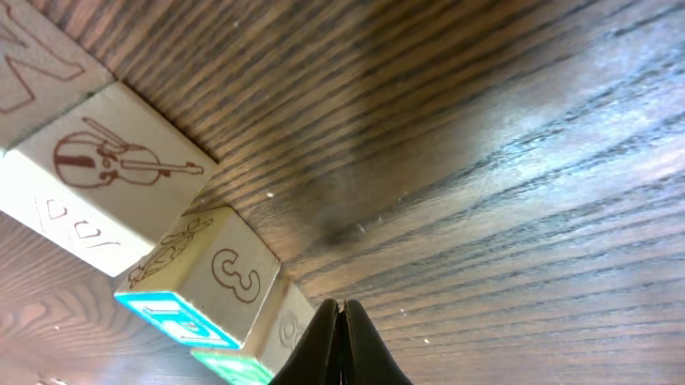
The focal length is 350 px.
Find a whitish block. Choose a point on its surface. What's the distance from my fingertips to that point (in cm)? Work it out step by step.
Where the fingertips would meet: pixel (338, 318), depth ≈ 9.5 cm
Whitish block: pixel (105, 175), depth ≈ 7.2 cm
Forward = object depth − fingertip depth = 7.2 − 9.5 = -2.3 cm
Right of the fingertips ≈ -4.9 cm
Down from the fingertips ≈ -3.8 cm
Distance = √(forward² + right² + down²) = √((-2.3)² + (-4.9)² + (-3.8)²) = 6.6 cm
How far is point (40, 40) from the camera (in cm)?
7.4
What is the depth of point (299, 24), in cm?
6.3
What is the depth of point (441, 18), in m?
0.056
